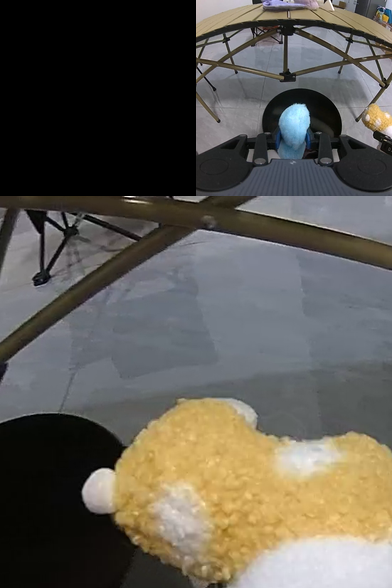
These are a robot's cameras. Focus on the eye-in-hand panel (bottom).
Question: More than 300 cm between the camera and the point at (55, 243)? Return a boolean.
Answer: false

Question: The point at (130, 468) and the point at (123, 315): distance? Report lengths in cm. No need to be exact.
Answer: approx. 91 cm

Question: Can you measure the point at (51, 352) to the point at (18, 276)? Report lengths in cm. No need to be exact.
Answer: approx. 51 cm

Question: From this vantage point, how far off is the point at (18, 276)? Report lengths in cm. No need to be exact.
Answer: approx. 140 cm

